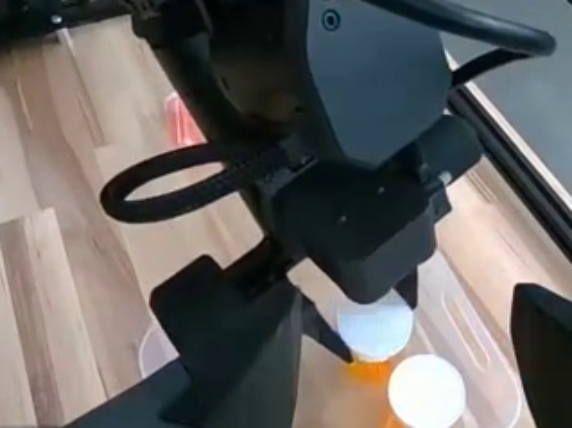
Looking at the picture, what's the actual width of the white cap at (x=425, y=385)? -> 4.4 cm
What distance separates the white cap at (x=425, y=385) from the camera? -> 34.3 cm
